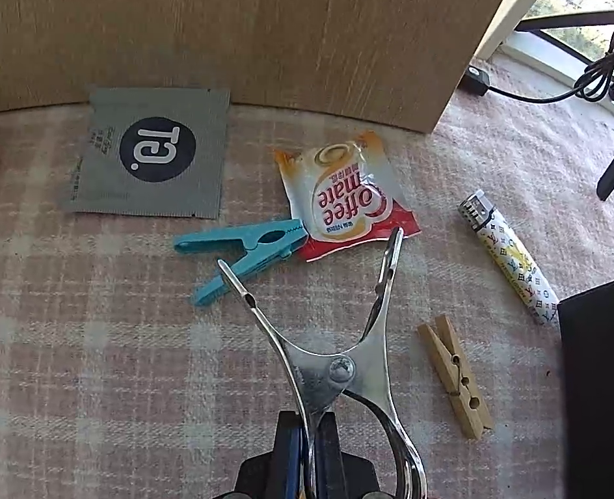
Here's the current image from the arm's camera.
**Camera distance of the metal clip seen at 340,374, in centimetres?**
10.9 cm

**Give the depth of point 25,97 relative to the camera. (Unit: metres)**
0.171 m

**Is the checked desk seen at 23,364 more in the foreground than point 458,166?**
yep

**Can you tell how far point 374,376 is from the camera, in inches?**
4.3 in

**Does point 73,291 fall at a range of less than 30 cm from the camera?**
yep

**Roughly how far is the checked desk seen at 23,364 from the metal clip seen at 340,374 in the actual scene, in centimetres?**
13.0 cm

